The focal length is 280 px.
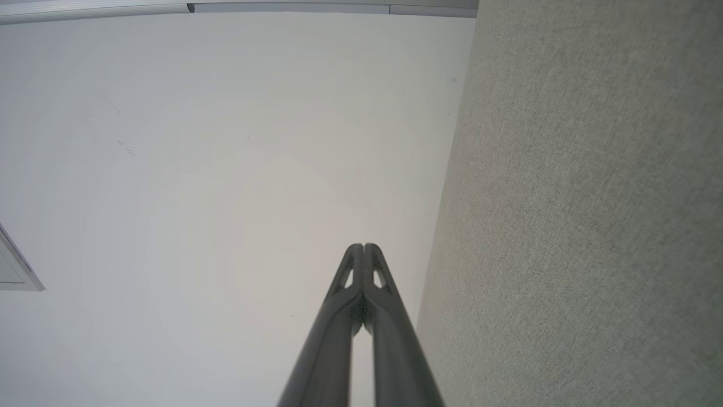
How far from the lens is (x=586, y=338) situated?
0.153 metres

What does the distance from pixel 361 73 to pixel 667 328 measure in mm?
516

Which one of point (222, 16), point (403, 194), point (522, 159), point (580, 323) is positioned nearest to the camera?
point (580, 323)

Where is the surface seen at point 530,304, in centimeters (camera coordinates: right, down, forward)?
(12.3, 7.3, 19.9)

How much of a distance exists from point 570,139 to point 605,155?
0.026m

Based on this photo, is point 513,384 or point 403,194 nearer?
point 513,384

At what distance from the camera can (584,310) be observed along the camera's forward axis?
15.4 centimetres

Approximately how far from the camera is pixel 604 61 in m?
0.137

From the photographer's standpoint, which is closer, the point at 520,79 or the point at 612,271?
the point at 612,271

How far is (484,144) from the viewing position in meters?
0.271

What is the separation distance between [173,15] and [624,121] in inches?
25.05

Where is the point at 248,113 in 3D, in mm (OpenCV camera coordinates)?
(-217, -177, 537)

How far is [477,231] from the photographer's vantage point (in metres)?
0.286

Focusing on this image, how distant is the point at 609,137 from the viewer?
0.448ft

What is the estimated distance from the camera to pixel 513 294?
218 mm

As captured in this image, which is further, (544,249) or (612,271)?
(544,249)

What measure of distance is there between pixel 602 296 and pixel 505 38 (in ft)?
0.700

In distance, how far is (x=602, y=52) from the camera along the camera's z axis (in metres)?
0.137

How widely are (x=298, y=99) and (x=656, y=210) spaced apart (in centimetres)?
52.6

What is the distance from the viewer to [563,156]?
0.167m

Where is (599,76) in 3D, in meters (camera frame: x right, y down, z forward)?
(0.126, -0.067, 0.140)

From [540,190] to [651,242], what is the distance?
74mm

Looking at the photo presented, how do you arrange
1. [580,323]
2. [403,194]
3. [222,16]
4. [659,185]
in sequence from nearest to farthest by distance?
1. [659,185]
2. [580,323]
3. [222,16]
4. [403,194]
